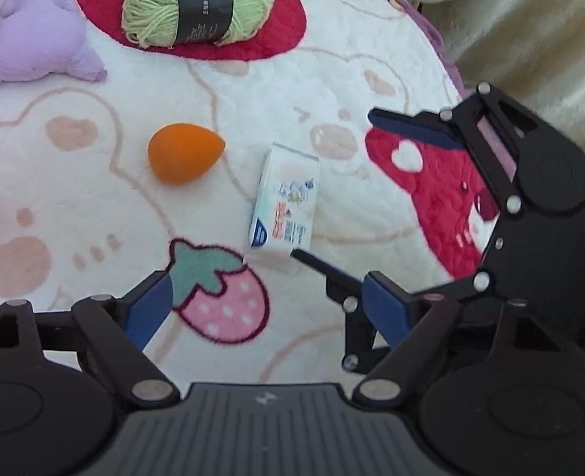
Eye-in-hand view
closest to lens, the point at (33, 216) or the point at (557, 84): The point at (33, 216)
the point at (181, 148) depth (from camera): 22.9 cm
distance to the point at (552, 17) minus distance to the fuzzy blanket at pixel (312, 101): 19.5 cm
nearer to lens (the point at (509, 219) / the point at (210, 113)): The point at (509, 219)
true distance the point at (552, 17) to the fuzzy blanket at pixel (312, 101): 59.0 cm
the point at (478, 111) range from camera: 18.1 cm
